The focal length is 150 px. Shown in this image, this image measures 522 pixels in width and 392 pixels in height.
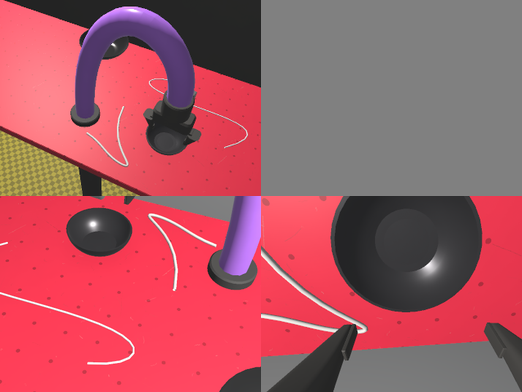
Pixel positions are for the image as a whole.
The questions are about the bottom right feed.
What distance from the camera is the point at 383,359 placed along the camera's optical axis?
2.072ft

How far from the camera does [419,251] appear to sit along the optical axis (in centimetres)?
15.6

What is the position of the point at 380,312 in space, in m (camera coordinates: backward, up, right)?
(-0.213, -0.024, -0.014)

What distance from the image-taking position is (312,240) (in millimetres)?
164

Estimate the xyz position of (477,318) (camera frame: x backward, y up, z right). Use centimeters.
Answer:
(-20.7, -3.4, 12.4)

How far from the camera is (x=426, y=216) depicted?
13.5cm

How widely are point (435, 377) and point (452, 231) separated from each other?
1.780 feet

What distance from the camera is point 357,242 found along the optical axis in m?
0.14

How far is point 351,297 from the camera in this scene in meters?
0.20

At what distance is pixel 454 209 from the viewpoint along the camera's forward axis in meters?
0.11

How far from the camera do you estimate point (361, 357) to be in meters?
0.66

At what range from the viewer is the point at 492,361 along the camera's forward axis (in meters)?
0.54

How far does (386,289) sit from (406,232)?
0.06 meters

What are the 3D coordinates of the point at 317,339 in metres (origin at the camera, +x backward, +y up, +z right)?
(-0.251, -0.067, -0.110)
